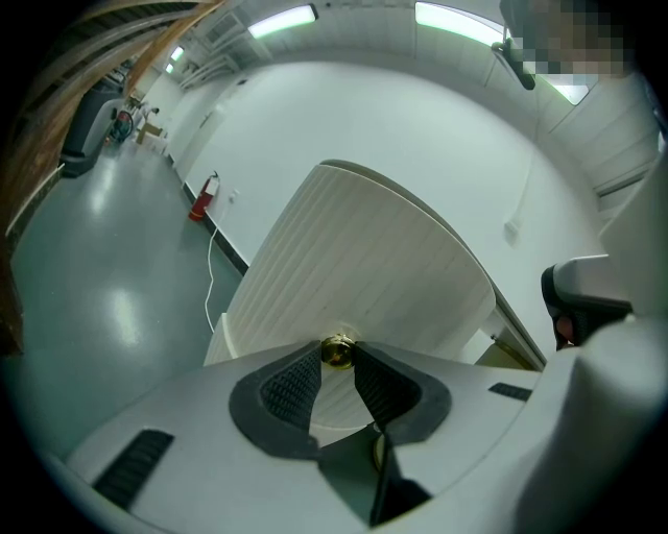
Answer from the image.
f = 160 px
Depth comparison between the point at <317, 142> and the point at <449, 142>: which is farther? point at <317, 142>
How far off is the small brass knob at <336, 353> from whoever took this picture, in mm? 90
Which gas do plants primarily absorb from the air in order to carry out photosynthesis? Carbon dioxide
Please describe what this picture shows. The picture is a wide-angle view of a gripper with two dark, textured fingers positioned at a brass knob on a white piece of furniture, in a room with white walls and a smooth grey floor.
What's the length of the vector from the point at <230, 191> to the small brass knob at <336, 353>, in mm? 1589
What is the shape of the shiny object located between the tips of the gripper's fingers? The object is round.
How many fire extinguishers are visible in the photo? One
